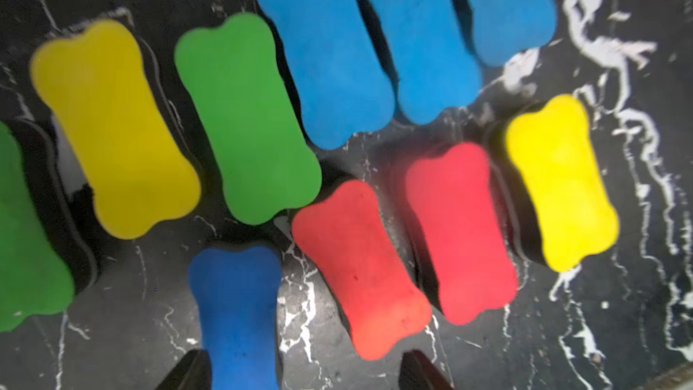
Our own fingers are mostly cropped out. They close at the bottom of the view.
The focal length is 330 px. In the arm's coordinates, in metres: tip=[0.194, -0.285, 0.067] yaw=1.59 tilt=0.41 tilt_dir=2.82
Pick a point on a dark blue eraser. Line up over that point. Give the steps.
Dark blue eraser: at (237, 332)
Spot straight below the gripper: (290, 288)
Error right in the image ~ -0.023 m
Error up in the image ~ -0.009 m
Image right, in the arm's axes = (cos(yaw), sin(yaw)) = (cos(1.59), sin(1.59)) = (-0.019, 1.000)
Image up, in the arm's axes = (-sin(yaw), cos(yaw)) = (-1.000, -0.019)
Move = error right * image right + error up * image up = -0.023 * (-0.019, 1.000) + (-0.009) * (-1.000, -0.019) = (0.009, -0.023) m
New position = tip + move = (0.194, -0.285) + (0.009, -0.023) = (0.203, -0.308) m
Length of the move = sqrt(0.009**2 + (-0.023)**2) = 0.025 m
Lined up already (within 0.02 m)? 0.025 >= 0.02, so no
